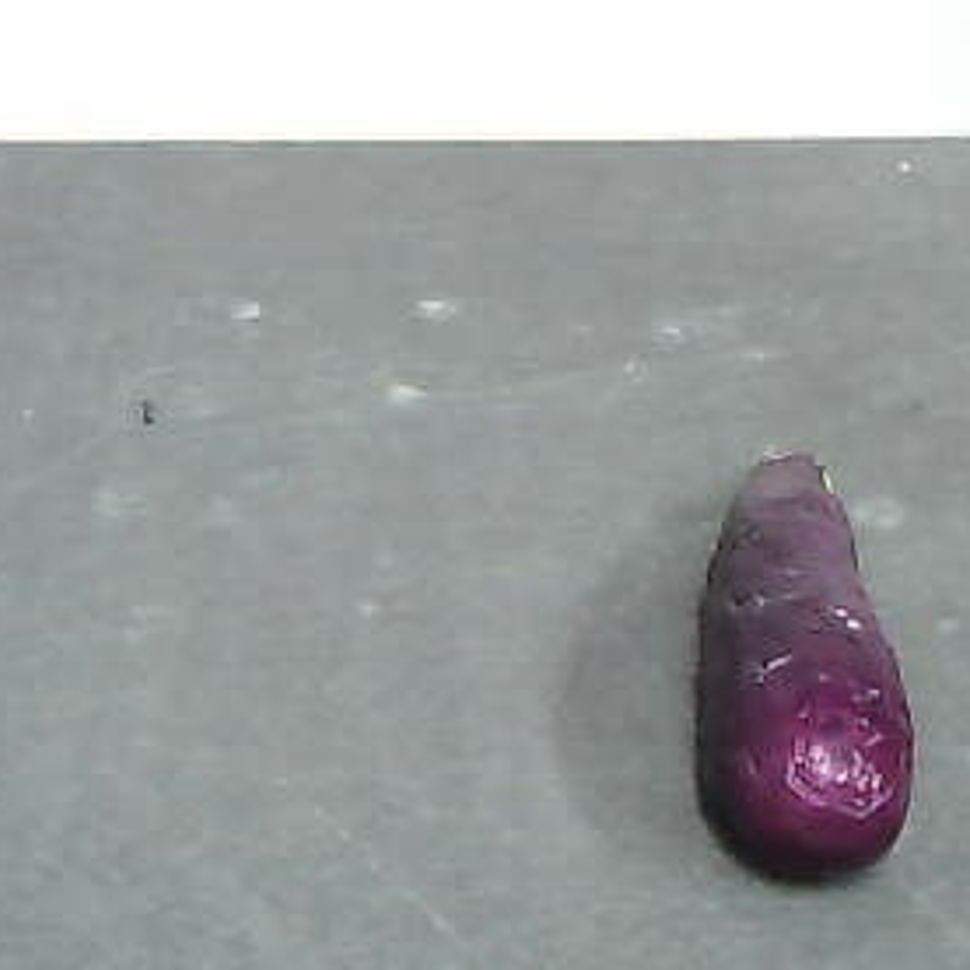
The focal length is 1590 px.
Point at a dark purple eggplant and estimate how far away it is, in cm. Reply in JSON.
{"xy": [800, 691], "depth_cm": 29.9}
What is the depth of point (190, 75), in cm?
66.9
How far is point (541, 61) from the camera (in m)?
0.681
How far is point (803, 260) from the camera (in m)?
0.588
